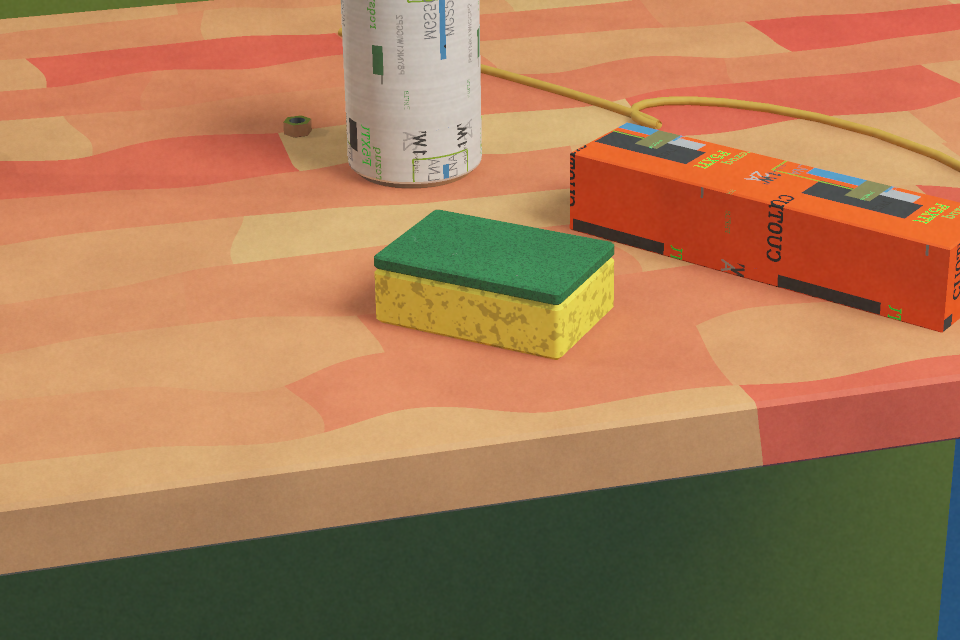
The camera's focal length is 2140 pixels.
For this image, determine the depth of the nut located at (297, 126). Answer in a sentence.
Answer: From the viewpoint of this photo, the nut located at (297, 126) is 109.5 centimetres away.
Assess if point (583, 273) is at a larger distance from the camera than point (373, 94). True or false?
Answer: False
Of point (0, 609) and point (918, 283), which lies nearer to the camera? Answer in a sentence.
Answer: Between point (918, 283) and point (0, 609), the nearer to the camera turns out to be point (918, 283).
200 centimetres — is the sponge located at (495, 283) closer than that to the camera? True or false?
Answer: True
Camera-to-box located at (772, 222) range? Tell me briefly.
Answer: The depth of the box located at (772, 222) is 91.6 centimetres.
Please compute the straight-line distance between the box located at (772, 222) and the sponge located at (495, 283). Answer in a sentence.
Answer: distance from the box located at (772, 222) to the sponge located at (495, 283) is roughly 13.2 centimetres
